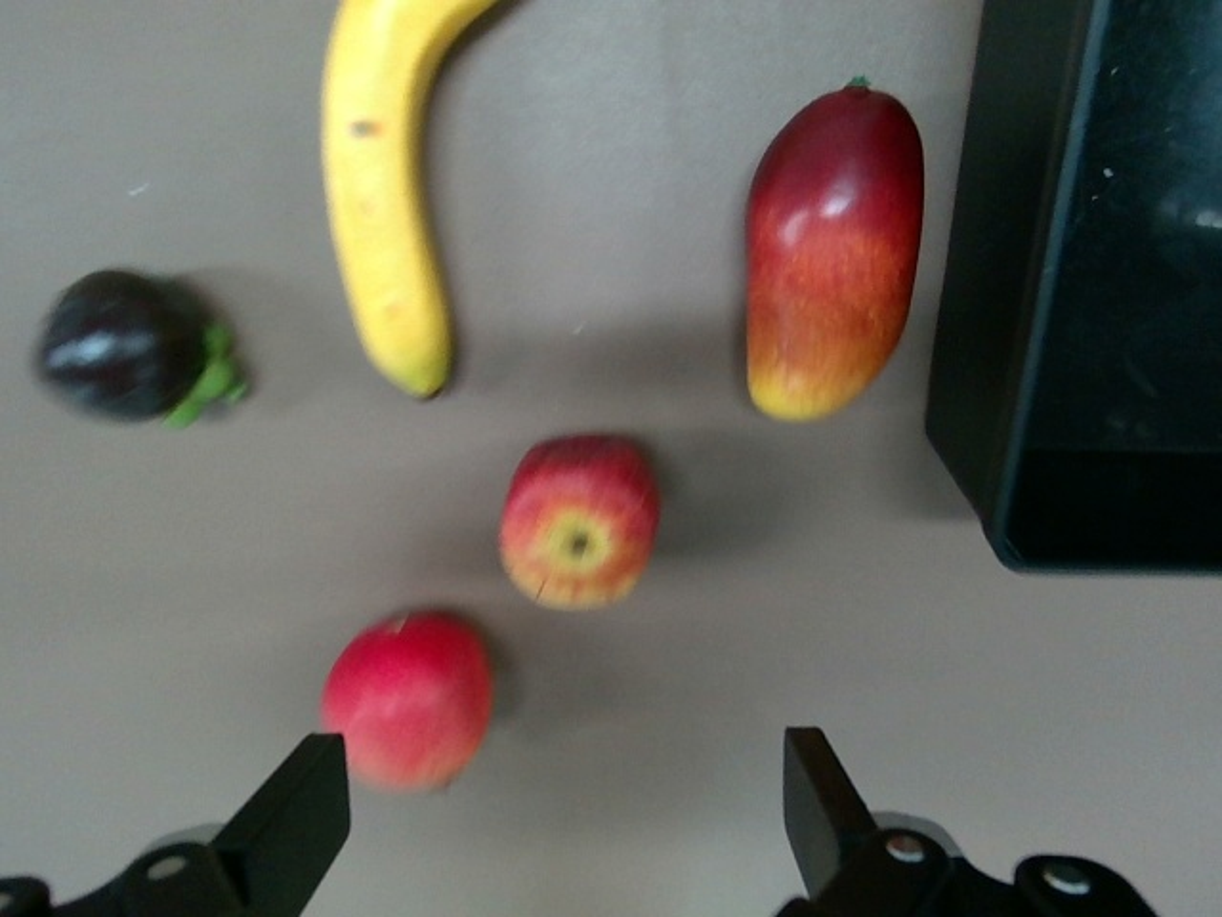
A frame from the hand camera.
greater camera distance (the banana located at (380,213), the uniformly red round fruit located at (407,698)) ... uniformly red round fruit
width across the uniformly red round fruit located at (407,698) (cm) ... 7.8
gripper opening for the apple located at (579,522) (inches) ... 2.5
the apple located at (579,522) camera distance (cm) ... 29.2
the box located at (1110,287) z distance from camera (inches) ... 12.0
